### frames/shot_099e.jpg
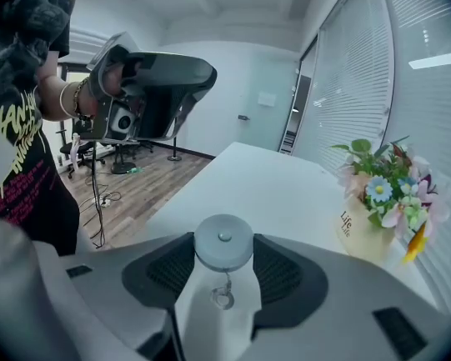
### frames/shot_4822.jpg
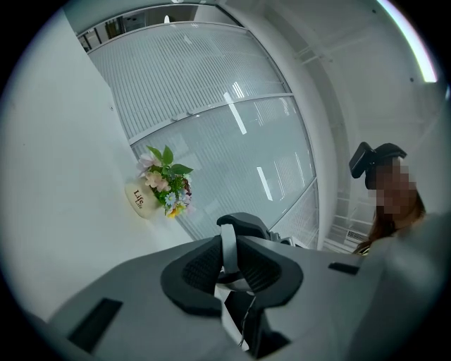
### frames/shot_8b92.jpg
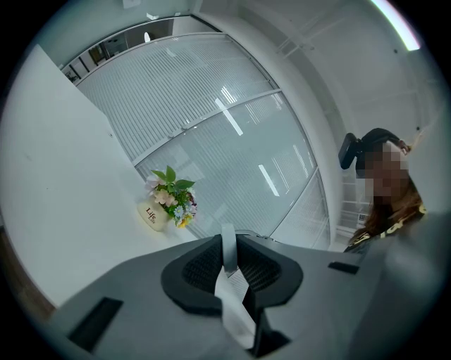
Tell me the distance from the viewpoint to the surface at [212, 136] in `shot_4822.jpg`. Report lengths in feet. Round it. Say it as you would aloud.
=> two feet
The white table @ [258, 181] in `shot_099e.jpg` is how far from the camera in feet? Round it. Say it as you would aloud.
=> one foot
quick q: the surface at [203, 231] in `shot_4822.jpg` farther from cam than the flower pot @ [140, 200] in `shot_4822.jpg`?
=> yes
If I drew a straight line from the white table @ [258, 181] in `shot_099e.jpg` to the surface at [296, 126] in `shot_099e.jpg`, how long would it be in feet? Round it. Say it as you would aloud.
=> seven feet
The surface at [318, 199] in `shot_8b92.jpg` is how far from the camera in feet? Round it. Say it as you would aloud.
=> four feet
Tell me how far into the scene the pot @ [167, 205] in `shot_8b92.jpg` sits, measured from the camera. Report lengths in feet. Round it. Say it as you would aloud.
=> one foot
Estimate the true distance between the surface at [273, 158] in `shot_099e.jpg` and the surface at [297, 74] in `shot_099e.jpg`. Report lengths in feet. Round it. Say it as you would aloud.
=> seven feet
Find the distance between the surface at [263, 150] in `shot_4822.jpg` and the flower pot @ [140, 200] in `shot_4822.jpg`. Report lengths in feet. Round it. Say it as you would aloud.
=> three feet
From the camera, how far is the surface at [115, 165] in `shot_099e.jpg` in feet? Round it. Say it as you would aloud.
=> five feet
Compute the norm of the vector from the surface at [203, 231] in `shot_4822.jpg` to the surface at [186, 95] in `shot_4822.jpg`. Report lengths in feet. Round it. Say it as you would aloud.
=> three feet
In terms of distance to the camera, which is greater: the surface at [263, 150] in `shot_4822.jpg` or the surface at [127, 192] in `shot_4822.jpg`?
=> the surface at [263, 150] in `shot_4822.jpg`
